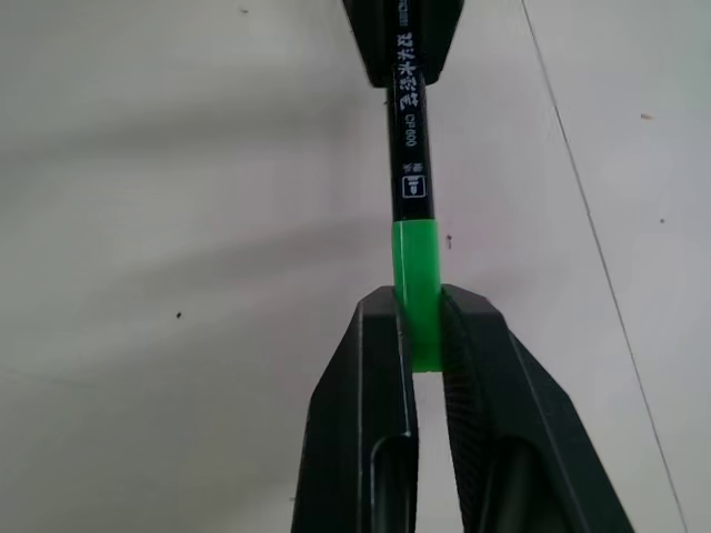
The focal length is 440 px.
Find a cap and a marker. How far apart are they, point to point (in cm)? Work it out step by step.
Cap: pixel (419, 278), depth ≈ 9.5 cm
Marker: pixel (408, 132), depth ≈ 10.4 cm
Difference in the image plane ≈ 3.4 cm
Depth difference = 10.4 - 9.5 = 0.9 cm
Straight-line distance = √(difference in the image plane² + depth difference²) = √(3.4² + 0.9²) = 3.5 cm
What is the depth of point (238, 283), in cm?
15.4
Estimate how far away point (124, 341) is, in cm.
14.1
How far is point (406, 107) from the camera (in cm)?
10.6
